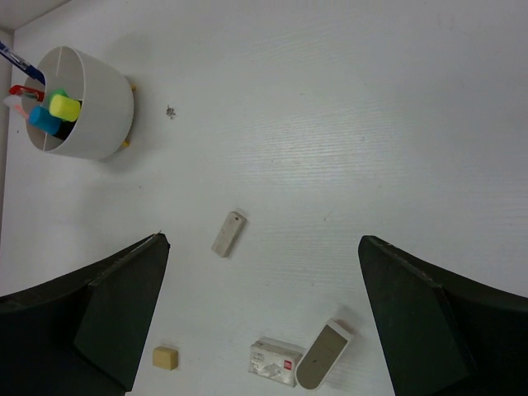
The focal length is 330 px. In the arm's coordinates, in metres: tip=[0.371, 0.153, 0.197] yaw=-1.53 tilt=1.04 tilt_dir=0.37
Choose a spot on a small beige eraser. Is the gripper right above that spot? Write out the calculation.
Small beige eraser: pixel (163, 356)
Spot straight below the gripper: (360, 235)
Offset right in the picture ≈ -0.250 m
Offset up in the picture ≈ -0.156 m
Picture right, in the arm's axes = (cos(yaw), sin(yaw)) = (cos(-1.53), sin(-1.53)) = (0.041, -0.999)
Picture up, in the arm's axes = (-sin(yaw), cos(yaw)) = (0.999, 0.041)
Move = offset right · picture right + offset up · picture up = -0.250 · (0.041, -0.999) + (-0.156) · (0.999, 0.041) = (-0.166, 0.243) m
New position = tip + move = (0.371, 0.153) + (-0.166, 0.243) = (0.205, 0.396) m
Distance to move = √((-0.166)² + 0.243²) = 0.294 m
Lined up (within 0.02 m)? 0.294 ≥ 0.02, so no
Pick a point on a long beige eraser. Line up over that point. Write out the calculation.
Long beige eraser: pixel (228, 235)
Spot straight below the gripper: (360, 235)
Offset right in the picture ≈ -0.150 m
Offset up in the picture ≈ -0.001 m
Picture right, in the arm's axes = (cos(yaw), sin(yaw)) = (cos(-1.53), sin(-1.53)) = (0.041, -0.999)
Picture up, in the arm's axes = (-sin(yaw), cos(yaw)) = (0.999, 0.041)
Move = offset right · picture right + offset up · picture up = -0.150 · (0.041, -0.999) + (-0.001) · (0.999, 0.041) = (-0.007, 0.150) m
New position = tip + move = (0.371, 0.153) + (-0.007, 0.150) = (0.364, 0.303) m
Distance to move = √((-0.007)² + 0.150²) = 0.150 m
Lined up before the move (within 0.02 m)? 0.150 ≥ 0.02, so no
